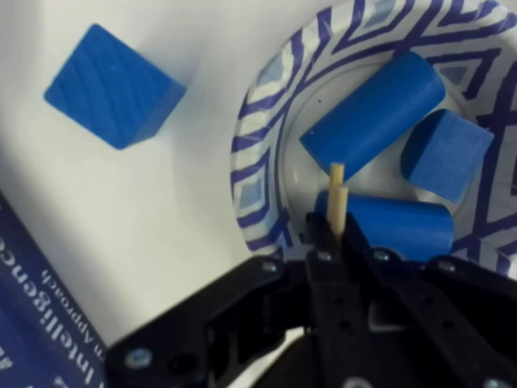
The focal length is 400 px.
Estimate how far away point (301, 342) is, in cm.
9.3
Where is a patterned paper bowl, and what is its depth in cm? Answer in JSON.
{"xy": [494, 61], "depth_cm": 16.7}
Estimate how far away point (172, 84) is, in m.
0.133
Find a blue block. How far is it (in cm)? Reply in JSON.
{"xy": [111, 90], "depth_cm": 12.7}
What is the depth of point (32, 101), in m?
0.179
